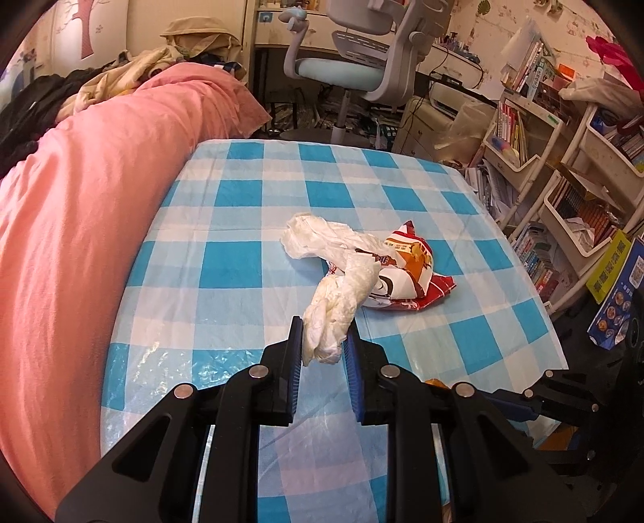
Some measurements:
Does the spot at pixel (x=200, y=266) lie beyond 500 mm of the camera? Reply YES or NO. NO.
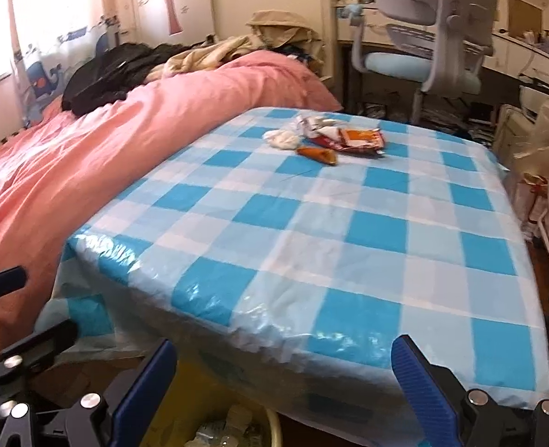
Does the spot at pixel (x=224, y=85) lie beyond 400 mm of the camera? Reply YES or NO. YES.
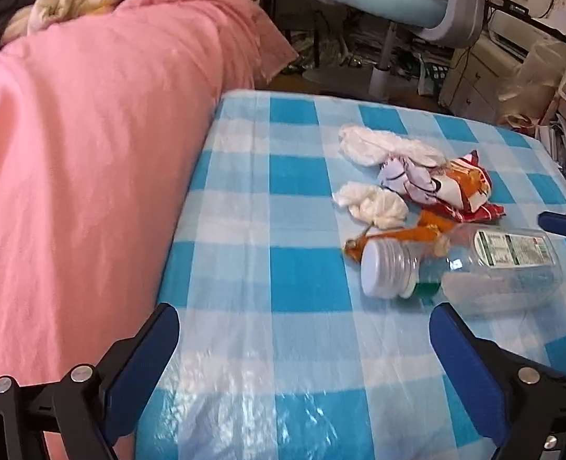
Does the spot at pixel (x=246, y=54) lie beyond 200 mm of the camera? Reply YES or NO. YES.
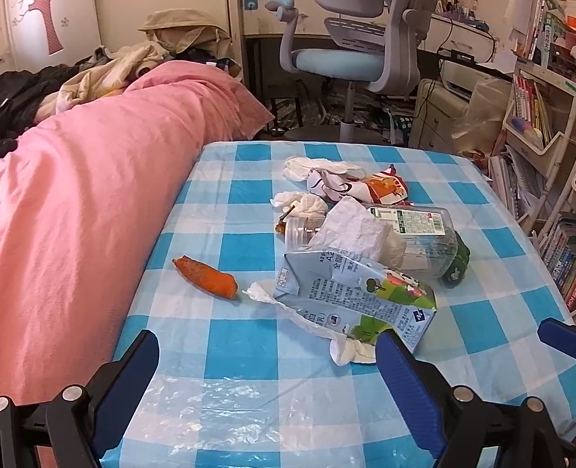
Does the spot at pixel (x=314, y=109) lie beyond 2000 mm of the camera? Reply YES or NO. NO.
